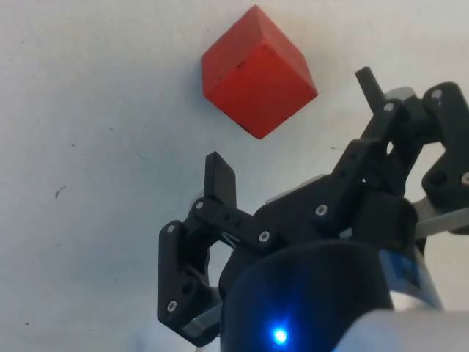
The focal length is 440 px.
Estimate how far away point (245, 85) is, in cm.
25.5
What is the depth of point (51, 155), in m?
0.343
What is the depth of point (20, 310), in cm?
48.0
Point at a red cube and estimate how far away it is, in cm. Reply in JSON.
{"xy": [258, 72], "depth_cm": 25.0}
